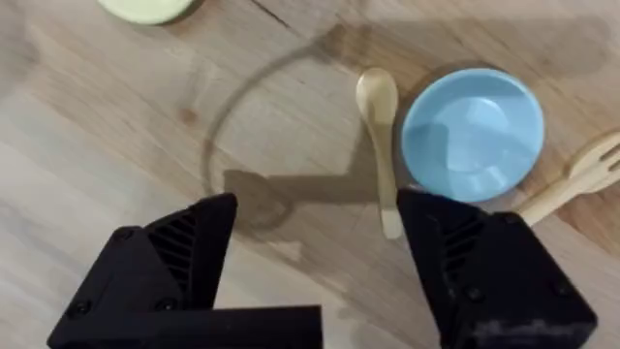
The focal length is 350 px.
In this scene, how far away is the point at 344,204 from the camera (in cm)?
23.9

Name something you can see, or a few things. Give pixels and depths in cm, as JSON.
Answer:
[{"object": "wooden spoon", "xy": [380, 137], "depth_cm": 22.0}, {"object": "light blue plate", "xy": [472, 133], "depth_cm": 21.0}, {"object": "wooden fork", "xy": [572, 184], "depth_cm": 21.2}]

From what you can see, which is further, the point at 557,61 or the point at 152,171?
the point at 152,171

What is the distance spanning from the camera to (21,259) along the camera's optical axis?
0.937 feet

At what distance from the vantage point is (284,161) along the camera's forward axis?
23.5cm

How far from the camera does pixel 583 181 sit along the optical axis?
0.210 metres

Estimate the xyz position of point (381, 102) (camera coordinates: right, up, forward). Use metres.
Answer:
(0.041, 0.041, 0.215)

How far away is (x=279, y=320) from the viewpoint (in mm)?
102

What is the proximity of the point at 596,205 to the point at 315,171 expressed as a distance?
17.6cm

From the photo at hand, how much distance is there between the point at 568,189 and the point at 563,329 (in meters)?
0.140

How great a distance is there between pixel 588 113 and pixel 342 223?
6.30 inches

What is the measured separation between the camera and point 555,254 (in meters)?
0.231

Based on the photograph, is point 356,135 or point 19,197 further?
point 19,197

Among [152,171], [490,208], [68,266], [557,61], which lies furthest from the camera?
[68,266]

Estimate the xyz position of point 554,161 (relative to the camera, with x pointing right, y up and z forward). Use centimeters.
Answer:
(14.5, 0.5, 21.4)

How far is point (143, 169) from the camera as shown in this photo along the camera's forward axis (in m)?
0.250

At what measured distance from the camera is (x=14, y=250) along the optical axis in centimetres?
28.4

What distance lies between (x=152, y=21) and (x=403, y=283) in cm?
23.5
